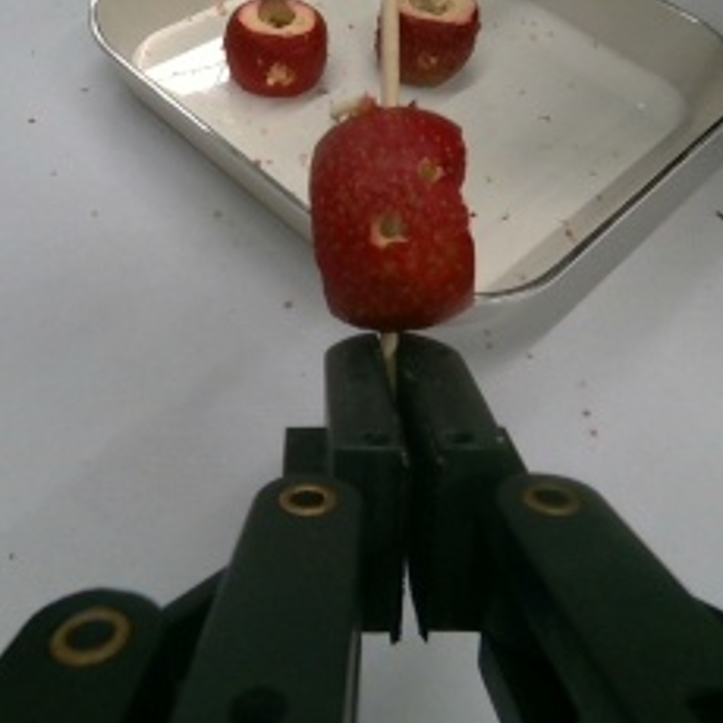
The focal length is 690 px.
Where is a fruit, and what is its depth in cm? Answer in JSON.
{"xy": [275, 42], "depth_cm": 18.1}
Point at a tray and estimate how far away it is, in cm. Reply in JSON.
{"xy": [595, 99], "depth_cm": 20.9}
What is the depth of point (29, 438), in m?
0.137
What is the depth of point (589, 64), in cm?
21.8
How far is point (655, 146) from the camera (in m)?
0.199
